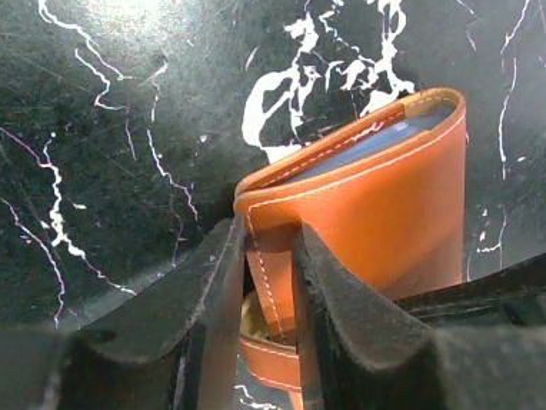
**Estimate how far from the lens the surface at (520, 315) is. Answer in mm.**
144

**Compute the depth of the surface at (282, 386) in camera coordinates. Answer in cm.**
17.2

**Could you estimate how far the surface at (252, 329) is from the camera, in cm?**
16.5

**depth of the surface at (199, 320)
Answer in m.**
0.084

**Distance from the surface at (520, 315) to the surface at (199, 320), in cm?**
9.5

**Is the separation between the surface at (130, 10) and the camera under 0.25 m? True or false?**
True.

